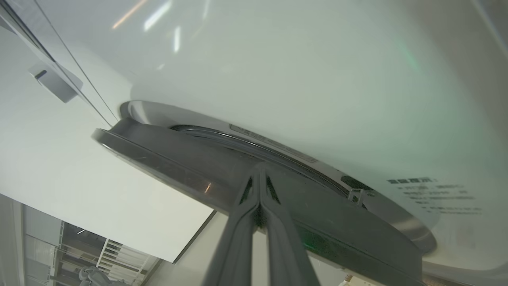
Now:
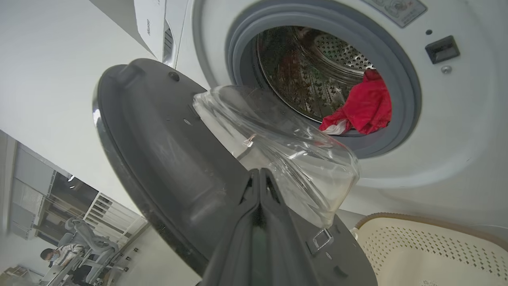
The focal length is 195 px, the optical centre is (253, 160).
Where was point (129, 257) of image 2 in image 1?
out of view
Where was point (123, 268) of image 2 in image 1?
out of view
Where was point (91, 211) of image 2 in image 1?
[103, 255]
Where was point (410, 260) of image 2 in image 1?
out of view
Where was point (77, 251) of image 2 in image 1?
out of view
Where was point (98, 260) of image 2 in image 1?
out of view
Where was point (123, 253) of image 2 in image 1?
out of view
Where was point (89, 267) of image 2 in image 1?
out of view
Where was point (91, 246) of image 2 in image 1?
out of view
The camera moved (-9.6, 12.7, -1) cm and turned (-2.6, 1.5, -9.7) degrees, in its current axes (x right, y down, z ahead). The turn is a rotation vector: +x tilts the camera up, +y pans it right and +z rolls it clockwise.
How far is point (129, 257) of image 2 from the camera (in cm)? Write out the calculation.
Same point in image 1: out of view, so can't triangulate
Estimated depth: about 275.2 cm
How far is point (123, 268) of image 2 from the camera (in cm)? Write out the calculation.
Same point in image 1: out of view, so can't triangulate
Estimated depth: about 258.9 cm
